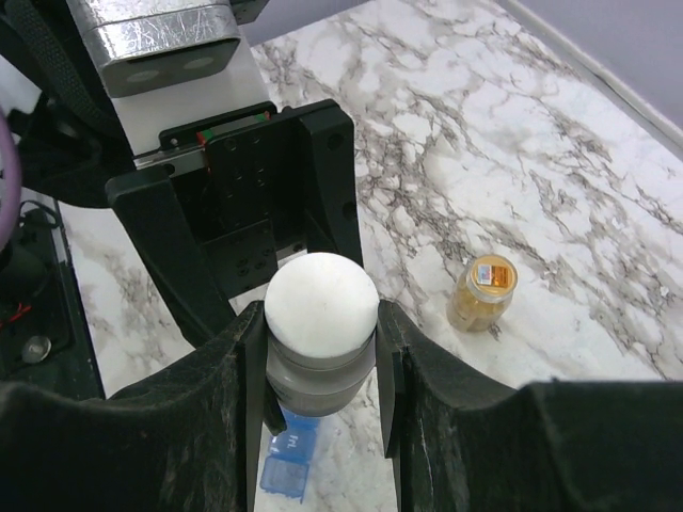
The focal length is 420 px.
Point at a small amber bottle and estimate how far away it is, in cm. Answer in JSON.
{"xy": [485, 288], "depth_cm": 34.5}
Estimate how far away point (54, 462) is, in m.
0.04
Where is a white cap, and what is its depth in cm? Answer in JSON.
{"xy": [321, 298], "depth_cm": 14.1}
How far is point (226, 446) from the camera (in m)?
0.08
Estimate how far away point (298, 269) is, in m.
0.15
